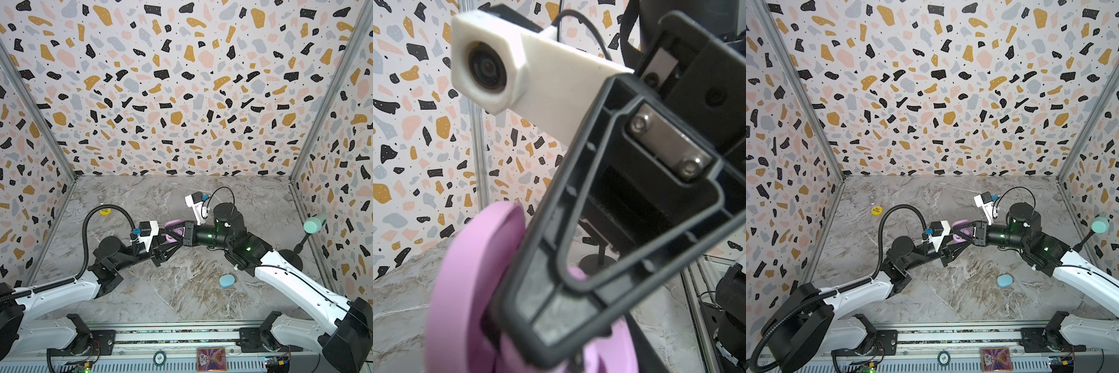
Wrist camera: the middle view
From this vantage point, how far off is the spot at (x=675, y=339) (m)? 0.37
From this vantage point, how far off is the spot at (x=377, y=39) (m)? 0.50
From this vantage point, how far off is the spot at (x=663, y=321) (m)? 0.41
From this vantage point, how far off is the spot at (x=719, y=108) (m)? 0.07
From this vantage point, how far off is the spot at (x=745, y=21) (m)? 0.12
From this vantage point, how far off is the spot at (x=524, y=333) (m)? 0.04
